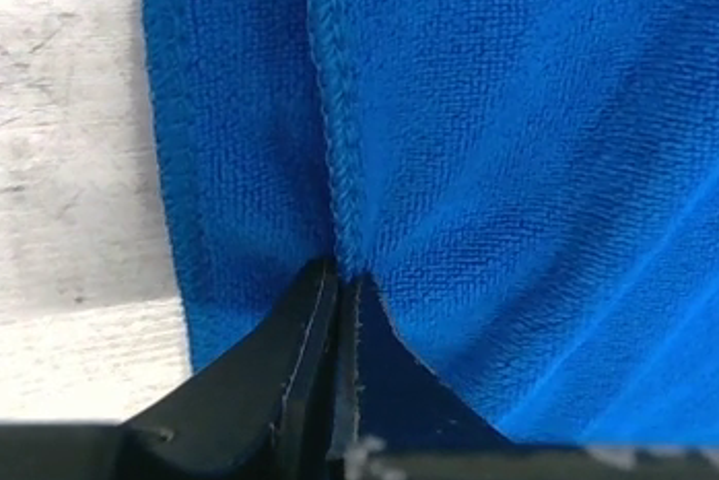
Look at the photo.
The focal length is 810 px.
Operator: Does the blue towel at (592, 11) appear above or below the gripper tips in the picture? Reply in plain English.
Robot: The blue towel at (592, 11) appears above the gripper tips in the picture.
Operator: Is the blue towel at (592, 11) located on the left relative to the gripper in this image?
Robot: No.
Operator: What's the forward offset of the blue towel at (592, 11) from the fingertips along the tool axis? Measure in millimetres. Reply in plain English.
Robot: Looking down the gripper's axis, the fingertips are behind the blue towel at (592, 11) by 29 mm.
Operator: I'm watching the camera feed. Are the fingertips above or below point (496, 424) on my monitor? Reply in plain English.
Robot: In the photo, the fingertips are above point (496, 424).
